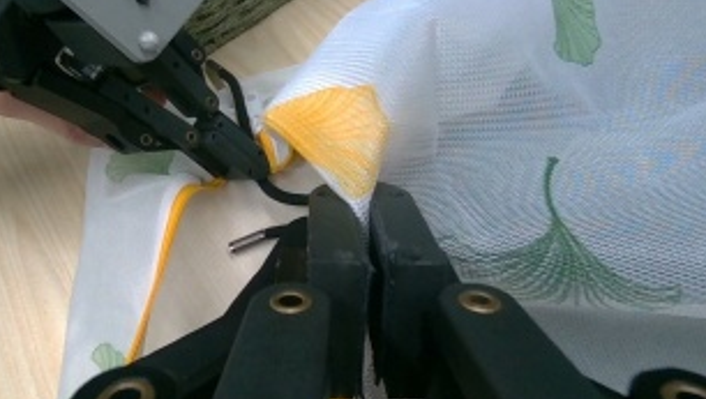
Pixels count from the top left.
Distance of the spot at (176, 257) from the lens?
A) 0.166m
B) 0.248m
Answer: B
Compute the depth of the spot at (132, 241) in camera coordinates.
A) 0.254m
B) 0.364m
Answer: A
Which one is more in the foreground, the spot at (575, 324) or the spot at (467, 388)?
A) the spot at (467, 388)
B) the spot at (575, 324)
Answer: A
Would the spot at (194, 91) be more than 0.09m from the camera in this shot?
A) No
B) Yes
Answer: B
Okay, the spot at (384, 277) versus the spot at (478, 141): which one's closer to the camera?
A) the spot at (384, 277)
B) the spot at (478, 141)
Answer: A
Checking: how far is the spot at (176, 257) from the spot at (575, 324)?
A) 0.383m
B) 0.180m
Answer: B
